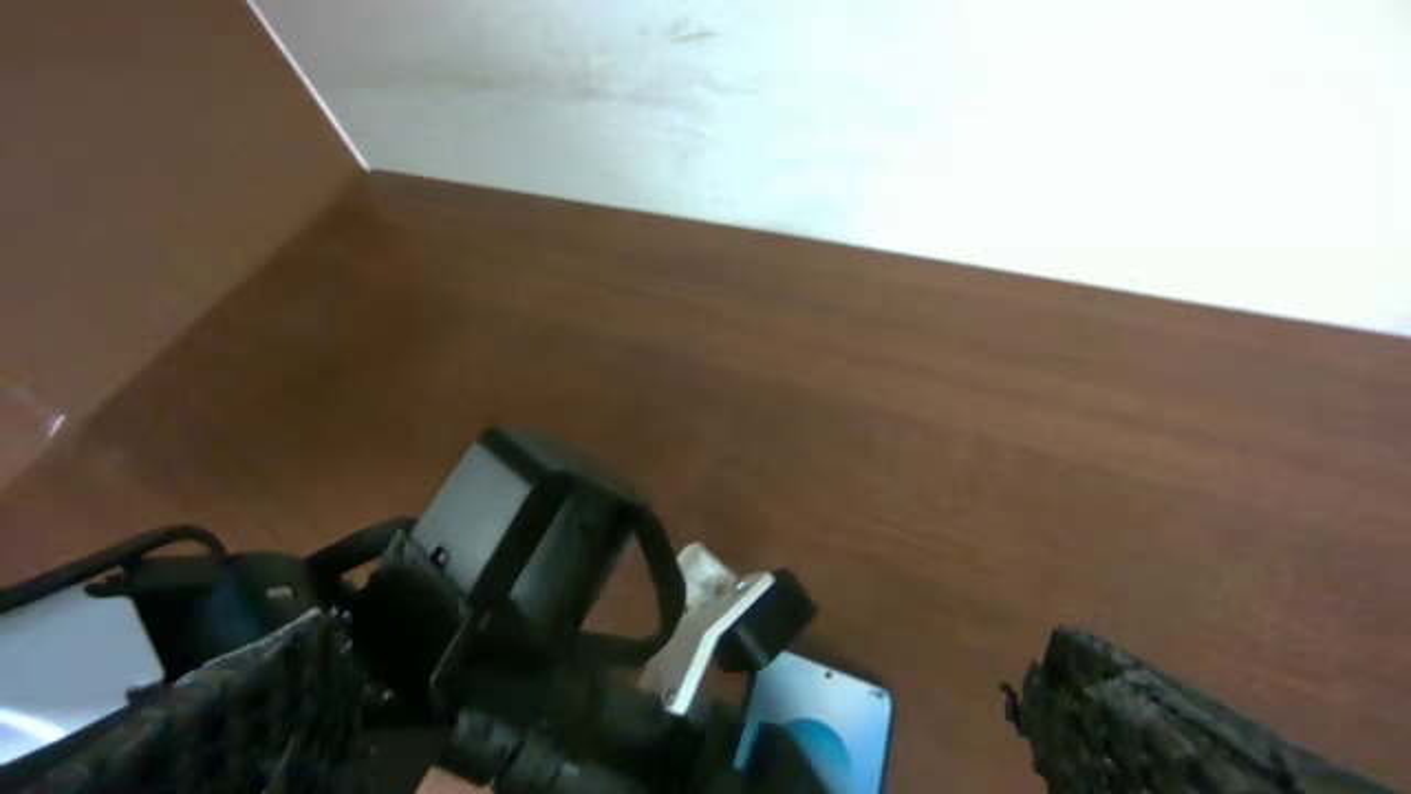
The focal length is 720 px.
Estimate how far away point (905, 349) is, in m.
0.512
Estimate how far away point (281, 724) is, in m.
0.078
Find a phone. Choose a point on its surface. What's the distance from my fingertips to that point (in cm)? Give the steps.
Where the fingertips would meet: pixel (697, 657), depth: about 9.5 cm
Phone: pixel (816, 704), depth: about 36.7 cm
Forward = object depth - fingertip depth = 36.7 - 9.5 = 27.2 cm
Right of the fingertips: about 6.1 cm
Down from the fingertips: about 12.4 cm
Distance = sqrt(forward^2 + right^2 + down^2) = sqrt(27.2^2 + 6.1^2 + 12.4^2) = 30.5 cm
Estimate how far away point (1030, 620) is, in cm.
37.7
